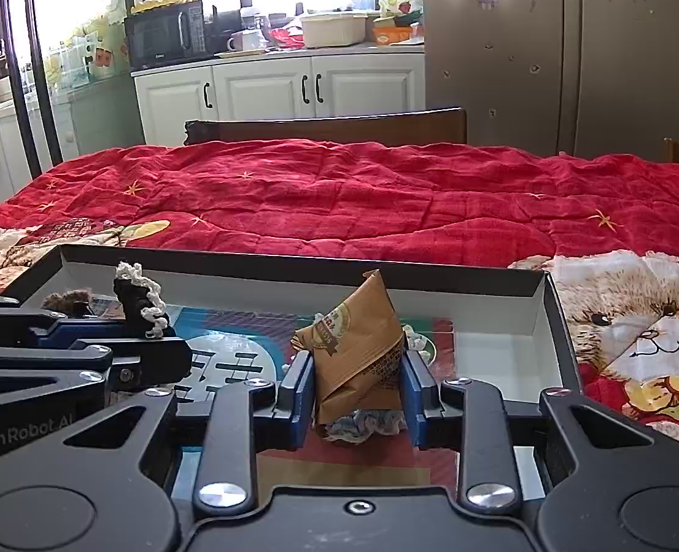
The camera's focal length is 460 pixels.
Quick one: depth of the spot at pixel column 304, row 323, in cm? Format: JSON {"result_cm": 24.5}
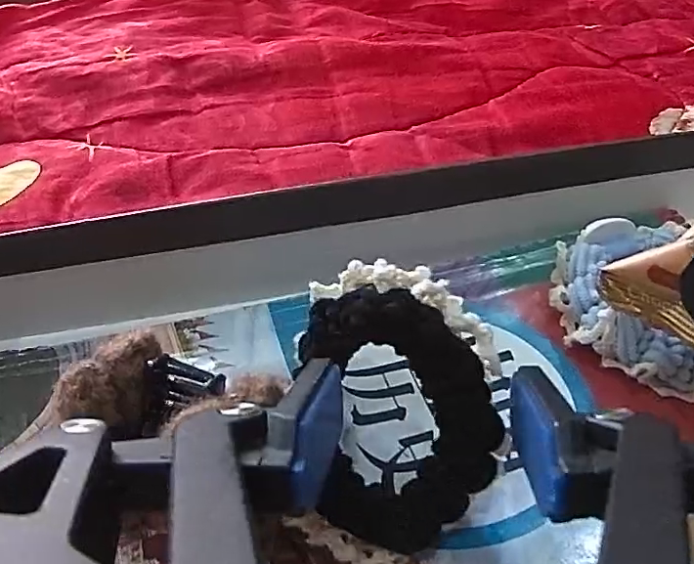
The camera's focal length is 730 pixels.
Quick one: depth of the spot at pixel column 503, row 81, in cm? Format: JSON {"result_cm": 35.9}
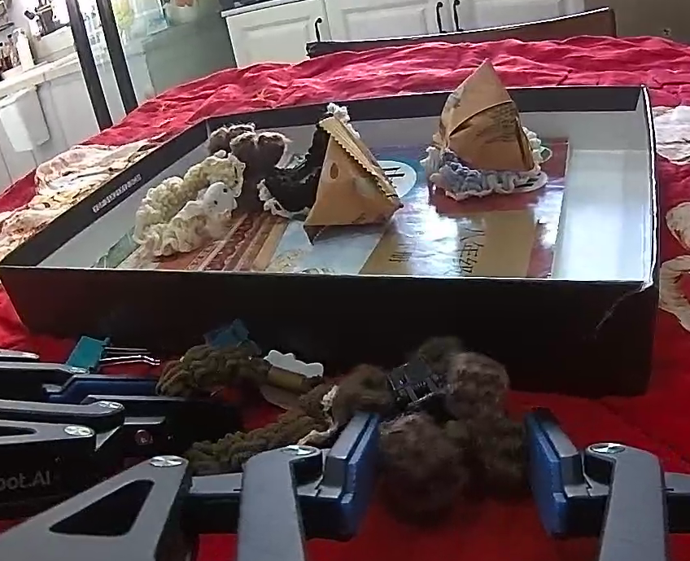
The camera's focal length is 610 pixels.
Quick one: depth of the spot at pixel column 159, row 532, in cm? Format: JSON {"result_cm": 7.0}
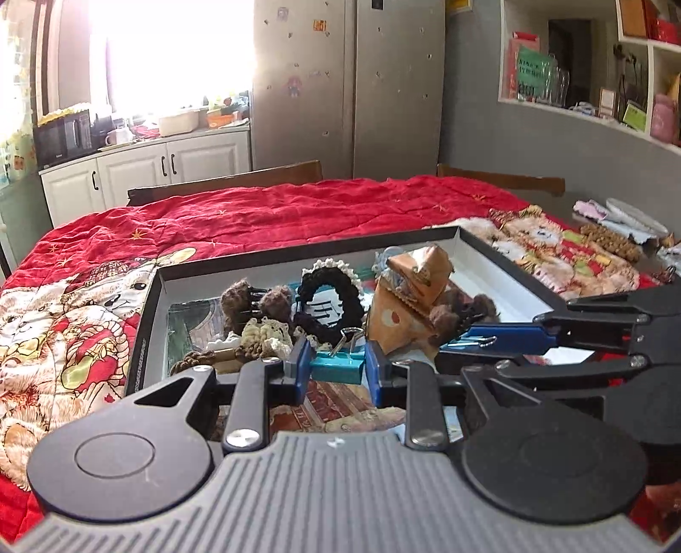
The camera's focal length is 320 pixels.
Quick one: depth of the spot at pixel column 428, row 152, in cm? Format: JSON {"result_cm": 147.8}
